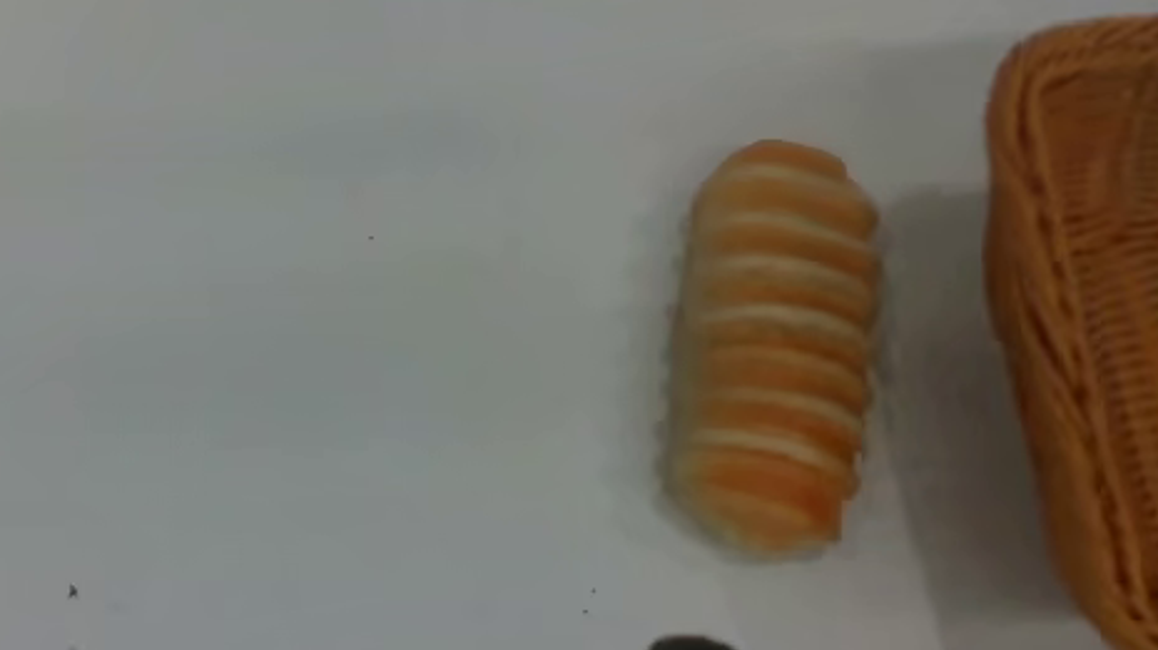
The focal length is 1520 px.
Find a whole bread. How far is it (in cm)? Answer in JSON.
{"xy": [778, 349], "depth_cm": 48.9}
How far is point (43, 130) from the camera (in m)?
0.566
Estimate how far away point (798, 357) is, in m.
0.489
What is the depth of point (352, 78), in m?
0.579
